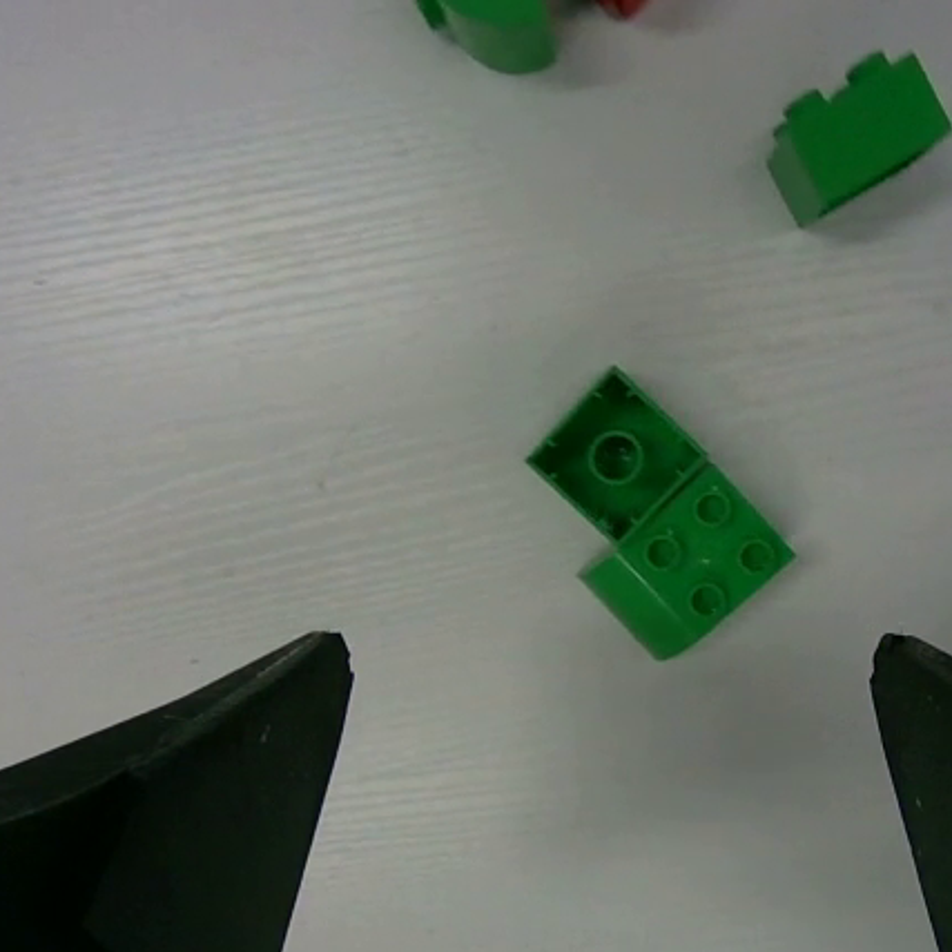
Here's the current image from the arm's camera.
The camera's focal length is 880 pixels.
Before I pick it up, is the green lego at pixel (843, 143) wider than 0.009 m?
Yep
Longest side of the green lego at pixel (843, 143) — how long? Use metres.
0.039 m
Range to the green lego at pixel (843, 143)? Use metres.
0.189 m
